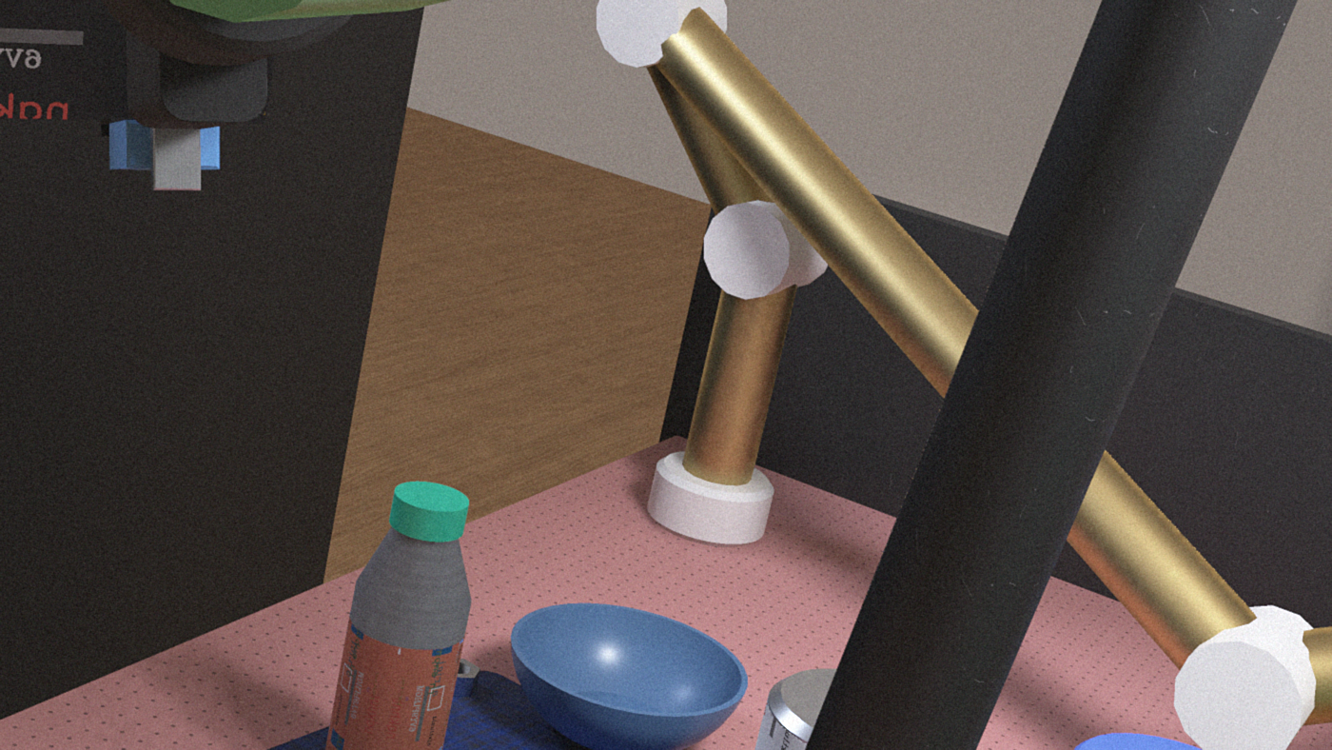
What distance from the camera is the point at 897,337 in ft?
3.39

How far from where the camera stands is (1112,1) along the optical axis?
0.53 metres

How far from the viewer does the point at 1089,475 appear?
1.859 ft

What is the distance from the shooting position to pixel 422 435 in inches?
134.67

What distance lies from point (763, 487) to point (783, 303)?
0.379ft

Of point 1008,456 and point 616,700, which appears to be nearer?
point 1008,456

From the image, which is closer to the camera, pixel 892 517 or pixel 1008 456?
pixel 1008 456

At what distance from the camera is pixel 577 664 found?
38.49 inches

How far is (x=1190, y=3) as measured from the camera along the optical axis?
51.3cm

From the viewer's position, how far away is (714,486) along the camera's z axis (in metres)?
1.19

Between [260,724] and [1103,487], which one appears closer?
[260,724]

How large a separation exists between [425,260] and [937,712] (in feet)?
13.03

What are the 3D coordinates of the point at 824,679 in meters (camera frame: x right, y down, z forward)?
(0.062, 0.118, 0.787)

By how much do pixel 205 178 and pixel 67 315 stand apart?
13.3 cm

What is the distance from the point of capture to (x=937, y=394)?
128.8 centimetres

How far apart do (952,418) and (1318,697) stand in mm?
404

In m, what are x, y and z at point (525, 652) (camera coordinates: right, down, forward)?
(-0.066, 0.130, 0.950)
